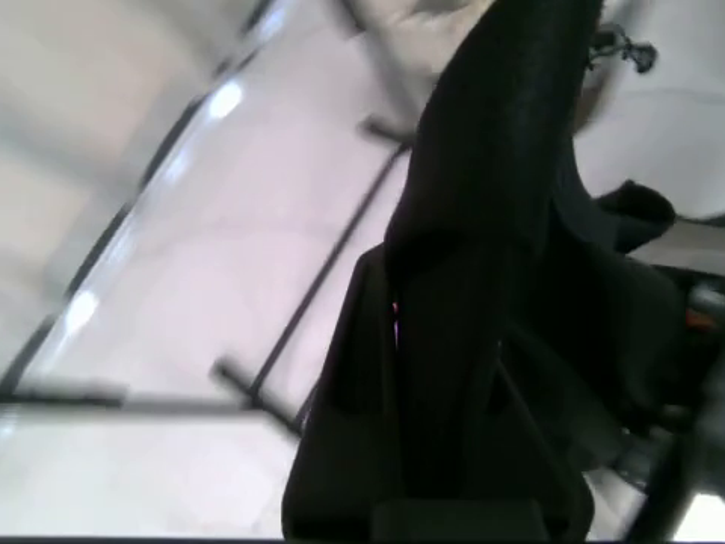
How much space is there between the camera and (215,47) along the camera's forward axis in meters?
1.44

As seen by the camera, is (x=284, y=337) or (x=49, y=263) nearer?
(x=284, y=337)

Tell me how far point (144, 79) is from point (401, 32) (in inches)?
35.80

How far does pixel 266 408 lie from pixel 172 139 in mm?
887

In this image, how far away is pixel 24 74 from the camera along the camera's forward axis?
1.14 metres

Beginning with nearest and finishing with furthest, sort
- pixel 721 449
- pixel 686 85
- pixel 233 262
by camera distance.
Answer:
pixel 721 449, pixel 686 85, pixel 233 262

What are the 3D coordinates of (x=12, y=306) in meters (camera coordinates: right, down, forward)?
(-0.988, 0.097, 1.347)

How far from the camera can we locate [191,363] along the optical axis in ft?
4.13

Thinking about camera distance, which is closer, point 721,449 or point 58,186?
point 721,449

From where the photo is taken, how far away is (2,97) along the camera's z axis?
1119 mm

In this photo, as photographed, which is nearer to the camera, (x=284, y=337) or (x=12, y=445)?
(x=284, y=337)

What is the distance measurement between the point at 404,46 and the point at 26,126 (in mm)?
971

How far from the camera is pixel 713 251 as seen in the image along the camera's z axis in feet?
2.20

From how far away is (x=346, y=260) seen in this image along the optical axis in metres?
1.18

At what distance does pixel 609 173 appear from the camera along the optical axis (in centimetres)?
102.6

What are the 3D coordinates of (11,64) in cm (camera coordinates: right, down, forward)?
(-81.8, -48.4, 110.9)

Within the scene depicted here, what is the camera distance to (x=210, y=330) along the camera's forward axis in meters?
1.26

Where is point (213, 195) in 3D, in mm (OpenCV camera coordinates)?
(-428, -219, 1398)

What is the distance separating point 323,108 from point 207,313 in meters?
0.64

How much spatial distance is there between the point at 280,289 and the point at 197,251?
0.30 metres

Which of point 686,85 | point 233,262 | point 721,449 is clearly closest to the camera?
point 721,449

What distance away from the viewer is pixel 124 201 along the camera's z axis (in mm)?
1484

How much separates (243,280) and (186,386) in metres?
0.31
